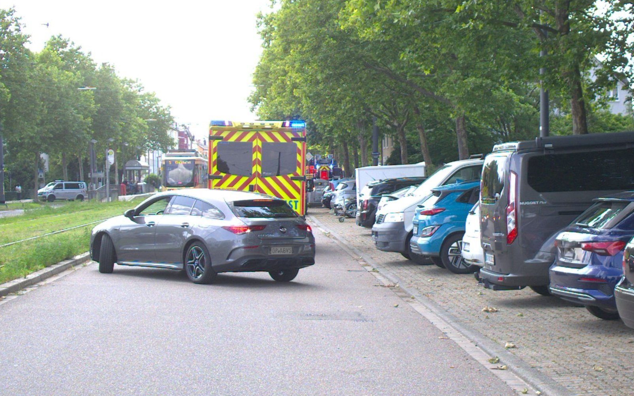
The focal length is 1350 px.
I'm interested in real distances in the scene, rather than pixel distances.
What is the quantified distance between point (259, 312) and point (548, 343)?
4313mm

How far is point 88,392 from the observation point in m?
9.93

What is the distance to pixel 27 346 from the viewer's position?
41.0 feet

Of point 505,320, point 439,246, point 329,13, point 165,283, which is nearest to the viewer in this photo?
point 505,320

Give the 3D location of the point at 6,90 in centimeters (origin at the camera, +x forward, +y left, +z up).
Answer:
(7717, 1769, 611)

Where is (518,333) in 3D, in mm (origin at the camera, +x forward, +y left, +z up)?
(13966, -2082, -1390)

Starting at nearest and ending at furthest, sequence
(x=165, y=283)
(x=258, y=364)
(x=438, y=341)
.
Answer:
(x=258, y=364) < (x=438, y=341) < (x=165, y=283)

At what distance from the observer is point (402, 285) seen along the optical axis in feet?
68.8

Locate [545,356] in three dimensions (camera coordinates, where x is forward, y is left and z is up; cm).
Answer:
(1204, -204, -140)

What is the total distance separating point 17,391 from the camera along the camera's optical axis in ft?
32.5

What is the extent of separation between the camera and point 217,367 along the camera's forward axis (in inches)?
442

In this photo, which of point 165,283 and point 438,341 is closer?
point 438,341

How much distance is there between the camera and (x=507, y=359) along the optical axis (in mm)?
11842

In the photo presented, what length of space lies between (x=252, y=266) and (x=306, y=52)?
5004 cm

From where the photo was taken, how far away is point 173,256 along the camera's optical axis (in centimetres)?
2131

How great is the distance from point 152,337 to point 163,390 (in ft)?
11.3

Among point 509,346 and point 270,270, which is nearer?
point 509,346

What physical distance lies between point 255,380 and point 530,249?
6.40 metres

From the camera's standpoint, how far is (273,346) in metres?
12.8

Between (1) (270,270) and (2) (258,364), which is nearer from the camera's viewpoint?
(2) (258,364)

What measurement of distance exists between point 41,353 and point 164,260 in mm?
9489

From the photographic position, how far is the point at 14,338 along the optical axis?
13152 millimetres

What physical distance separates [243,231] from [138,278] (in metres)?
2.13
